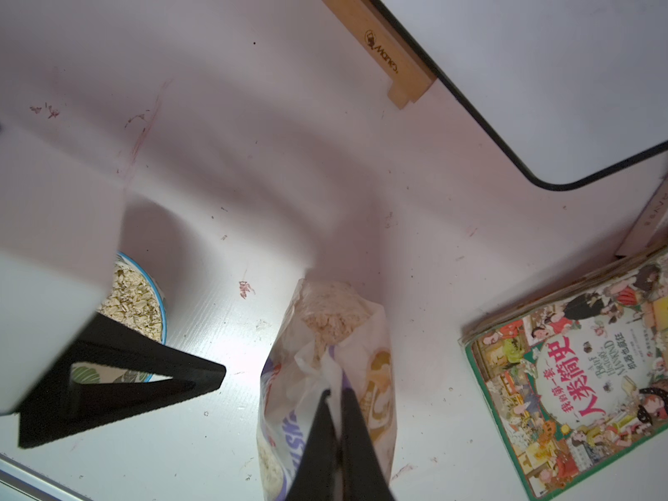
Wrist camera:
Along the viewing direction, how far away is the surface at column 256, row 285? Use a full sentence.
The camera is separated from the surface at column 256, row 285 by 0.269 m.
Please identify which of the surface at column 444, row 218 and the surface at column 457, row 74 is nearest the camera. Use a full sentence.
Of the surface at column 444, row 218 and the surface at column 457, row 74, the camera is closer to the surface at column 457, row 74.
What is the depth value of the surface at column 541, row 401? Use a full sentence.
From the viewpoint of this photo, the surface at column 541, row 401 is 0.284 m away.
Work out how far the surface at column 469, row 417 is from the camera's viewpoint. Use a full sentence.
In camera coordinates, the surface at column 469, row 417 has a depth of 0.286 m.
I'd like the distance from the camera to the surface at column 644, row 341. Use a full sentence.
From the lens, the surface at column 644, row 341 is about 0.280 m away.
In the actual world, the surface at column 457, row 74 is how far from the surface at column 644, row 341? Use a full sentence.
The surface at column 457, row 74 and the surface at column 644, row 341 are 0.308 m apart.
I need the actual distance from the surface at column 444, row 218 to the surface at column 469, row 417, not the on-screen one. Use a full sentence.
The surface at column 444, row 218 and the surface at column 469, row 417 sit about 0.190 m from each other.
